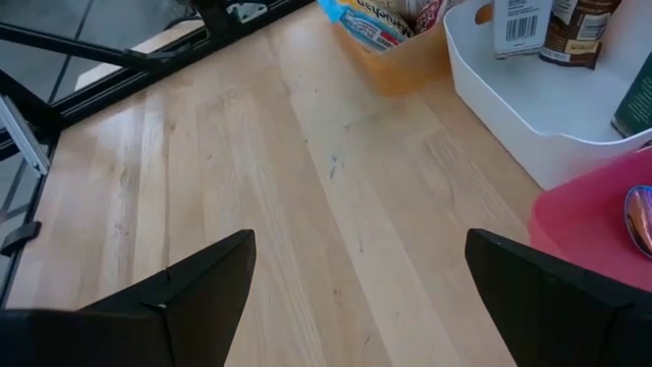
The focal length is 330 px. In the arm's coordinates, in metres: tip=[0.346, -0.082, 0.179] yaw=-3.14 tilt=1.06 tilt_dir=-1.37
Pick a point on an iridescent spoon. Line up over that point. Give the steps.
Iridescent spoon: at (639, 195)
Where the gripper would land: (419, 351)
Gap right in the picture ~ 0.165 m
Gap up in the picture ~ 0.081 m
Picture right, in the arm's axes = (cos(yaw), sin(yaw)) = (cos(-3.14), sin(-3.14)) = (-1.000, -0.002)
Picture up, in the arm's axes = (-sin(yaw), cos(yaw)) = (0.002, -1.000)
Move = gap right * picture right + gap up * picture up = 0.165 * (-1.000, -0.002) + 0.081 * (0.002, -1.000) = (-0.165, -0.081) m
Goal = tip + move = (0.346, -0.082) + (-0.165, -0.081) = (0.181, -0.163) m
Length of the move = sqrt((-0.165)**2 + (-0.081)**2) = 0.184 m
Lined up to begin with (within 0.02 m)? 0.184 >= 0.02, so no
